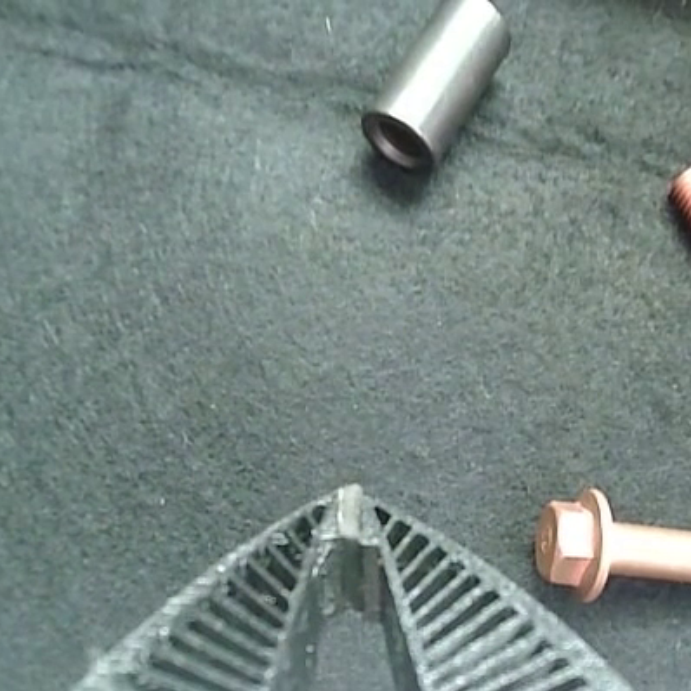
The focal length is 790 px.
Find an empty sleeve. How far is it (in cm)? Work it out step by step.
Position in the image: (436, 84)
Edges: (404, 58), (474, 106)
Size in the image = sqrt((474 - 404)^2 + (106 - 58)^2) = 85 px
True size ≈ 1.7 cm
Depth = focal length * true size / size in the image = 790 * 1.7 / 85 = 15.8 cm
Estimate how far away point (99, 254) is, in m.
0.158
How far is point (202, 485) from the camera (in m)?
0.149
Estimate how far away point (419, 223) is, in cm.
16.5
